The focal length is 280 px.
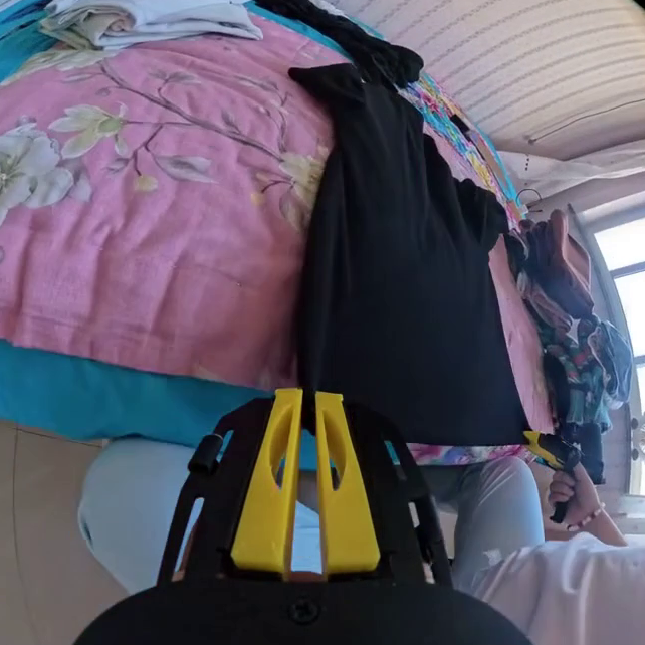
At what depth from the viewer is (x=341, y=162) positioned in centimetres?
30.6

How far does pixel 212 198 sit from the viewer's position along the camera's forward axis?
0.211m

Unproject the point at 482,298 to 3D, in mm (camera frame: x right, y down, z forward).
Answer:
(274, -51, 450)

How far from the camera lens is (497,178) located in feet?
3.817

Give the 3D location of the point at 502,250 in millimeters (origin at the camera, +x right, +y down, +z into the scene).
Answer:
(510, -229, 723)

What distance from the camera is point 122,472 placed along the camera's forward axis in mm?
145

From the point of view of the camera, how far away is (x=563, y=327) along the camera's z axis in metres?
0.709

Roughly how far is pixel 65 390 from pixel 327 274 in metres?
0.217

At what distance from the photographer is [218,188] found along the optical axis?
0.715 feet

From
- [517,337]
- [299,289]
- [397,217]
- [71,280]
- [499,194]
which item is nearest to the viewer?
[71,280]

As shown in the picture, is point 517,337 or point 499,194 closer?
point 517,337

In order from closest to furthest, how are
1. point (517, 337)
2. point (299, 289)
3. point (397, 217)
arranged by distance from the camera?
point (299, 289) → point (397, 217) → point (517, 337)

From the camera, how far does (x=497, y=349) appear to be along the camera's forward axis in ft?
1.483

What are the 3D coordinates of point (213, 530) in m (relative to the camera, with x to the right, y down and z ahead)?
(-0.028, 0.050, 0.054)

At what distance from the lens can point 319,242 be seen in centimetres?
24.4

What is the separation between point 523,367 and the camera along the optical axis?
0.559 meters

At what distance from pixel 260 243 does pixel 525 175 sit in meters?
2.344

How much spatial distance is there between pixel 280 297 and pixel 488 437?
398 mm

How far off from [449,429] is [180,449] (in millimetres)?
322

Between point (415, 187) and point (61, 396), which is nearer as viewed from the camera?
point (61, 396)

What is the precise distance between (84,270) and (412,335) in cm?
30.7

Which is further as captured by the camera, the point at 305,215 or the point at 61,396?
the point at 305,215

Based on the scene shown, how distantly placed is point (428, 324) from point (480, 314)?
0.164 metres
